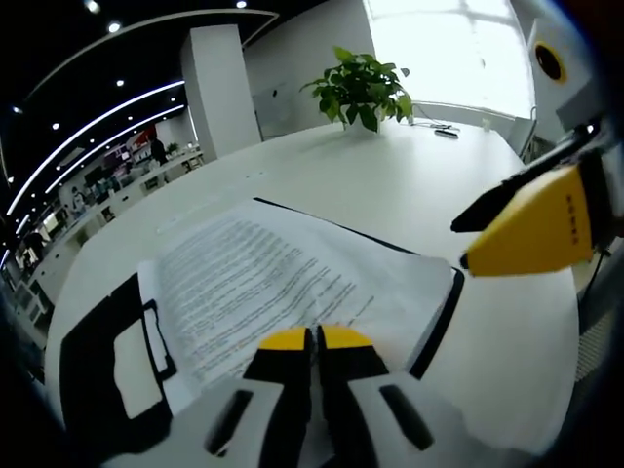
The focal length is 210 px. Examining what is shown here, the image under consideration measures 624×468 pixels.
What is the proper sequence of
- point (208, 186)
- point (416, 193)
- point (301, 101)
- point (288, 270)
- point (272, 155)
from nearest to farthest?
point (288, 270) → point (416, 193) → point (208, 186) → point (272, 155) → point (301, 101)

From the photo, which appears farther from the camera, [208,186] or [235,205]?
[208,186]

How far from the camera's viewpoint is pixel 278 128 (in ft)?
9.955

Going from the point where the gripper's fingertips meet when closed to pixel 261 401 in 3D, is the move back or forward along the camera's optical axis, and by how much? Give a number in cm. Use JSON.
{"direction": "back", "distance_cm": 7.1}

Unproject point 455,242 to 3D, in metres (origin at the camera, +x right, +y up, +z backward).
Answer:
(0.143, -0.008, -0.171)

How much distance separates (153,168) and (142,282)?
9.917 ft

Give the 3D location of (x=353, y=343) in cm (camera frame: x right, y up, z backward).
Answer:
(1.8, -5.0, -8.2)

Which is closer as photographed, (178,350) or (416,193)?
(178,350)

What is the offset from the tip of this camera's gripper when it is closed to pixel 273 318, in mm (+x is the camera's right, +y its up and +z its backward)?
(-31, 2, -12)

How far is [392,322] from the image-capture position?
109 millimetres

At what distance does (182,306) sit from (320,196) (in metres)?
0.230

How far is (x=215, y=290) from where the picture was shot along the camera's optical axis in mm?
156

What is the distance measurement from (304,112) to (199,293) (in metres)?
3.028

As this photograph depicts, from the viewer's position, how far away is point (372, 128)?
1.946 feet

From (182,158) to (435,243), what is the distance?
8.410ft

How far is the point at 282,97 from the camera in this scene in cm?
266.4

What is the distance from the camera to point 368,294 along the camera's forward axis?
130 millimetres

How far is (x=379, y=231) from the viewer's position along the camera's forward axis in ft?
0.682

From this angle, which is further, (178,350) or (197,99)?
(197,99)

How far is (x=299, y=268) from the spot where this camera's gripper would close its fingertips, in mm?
58

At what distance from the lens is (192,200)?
1.367 feet

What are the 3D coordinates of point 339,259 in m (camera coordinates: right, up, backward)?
(0.020, -0.021, -0.162)

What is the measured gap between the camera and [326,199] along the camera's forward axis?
0.289 metres

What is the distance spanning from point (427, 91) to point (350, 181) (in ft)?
7.129

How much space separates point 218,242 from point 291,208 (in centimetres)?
11.2

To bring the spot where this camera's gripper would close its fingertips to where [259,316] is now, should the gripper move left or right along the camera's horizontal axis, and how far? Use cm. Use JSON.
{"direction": "left", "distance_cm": 4.1}

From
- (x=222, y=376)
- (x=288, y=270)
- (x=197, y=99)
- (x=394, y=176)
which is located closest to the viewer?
(x=222, y=376)
